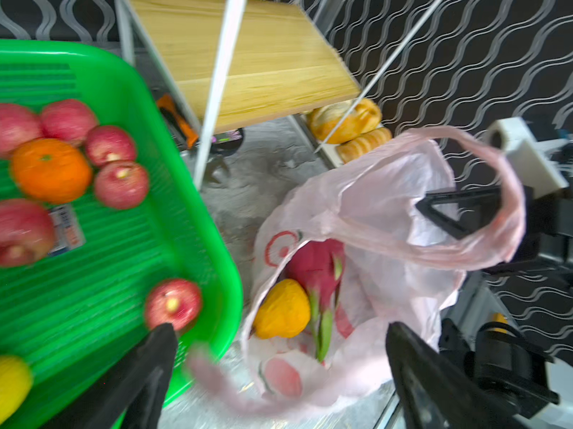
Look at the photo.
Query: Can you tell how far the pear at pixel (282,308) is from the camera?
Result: About 296 mm from the camera.
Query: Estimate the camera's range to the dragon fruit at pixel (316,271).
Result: It's roughly 317 mm from the lens.
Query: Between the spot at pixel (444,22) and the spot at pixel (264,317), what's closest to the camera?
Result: The spot at pixel (264,317) is the nearer one.
